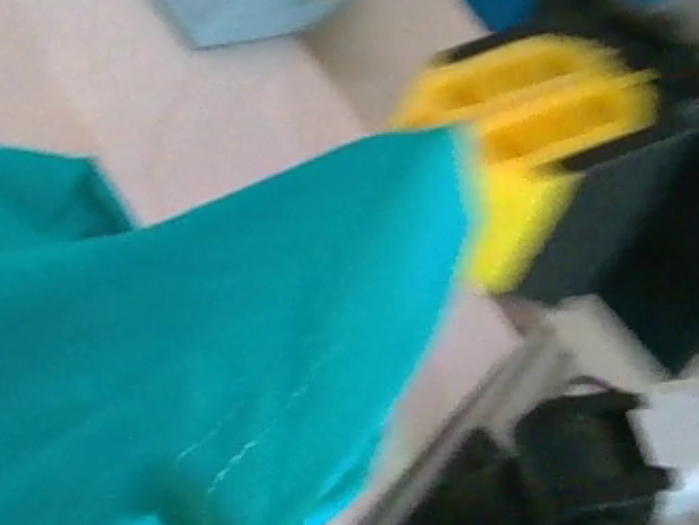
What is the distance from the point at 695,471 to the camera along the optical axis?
1.530ft

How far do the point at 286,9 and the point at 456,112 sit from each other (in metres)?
0.543

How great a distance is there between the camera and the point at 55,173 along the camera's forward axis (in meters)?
0.432

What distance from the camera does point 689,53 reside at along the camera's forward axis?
213 mm

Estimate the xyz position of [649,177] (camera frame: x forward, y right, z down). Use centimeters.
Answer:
(19.3, 6.5, -1.9)

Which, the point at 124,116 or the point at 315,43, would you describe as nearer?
the point at 124,116

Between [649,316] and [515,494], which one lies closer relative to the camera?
[649,316]

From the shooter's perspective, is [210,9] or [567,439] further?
[210,9]

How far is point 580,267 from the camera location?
20.8cm

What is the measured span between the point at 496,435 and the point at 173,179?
320 millimetres

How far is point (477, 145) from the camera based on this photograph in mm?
186

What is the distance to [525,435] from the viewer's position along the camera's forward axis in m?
0.507

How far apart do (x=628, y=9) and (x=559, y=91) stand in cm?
4.5

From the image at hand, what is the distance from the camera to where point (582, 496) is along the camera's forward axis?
1.540 ft

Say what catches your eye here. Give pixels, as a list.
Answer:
- t-shirt (78, 383)

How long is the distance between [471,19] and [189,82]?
28.3 cm

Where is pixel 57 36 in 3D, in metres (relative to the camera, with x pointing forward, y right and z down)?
(0.557, -0.204, -0.159)

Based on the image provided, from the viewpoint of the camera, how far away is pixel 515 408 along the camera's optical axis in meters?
0.712
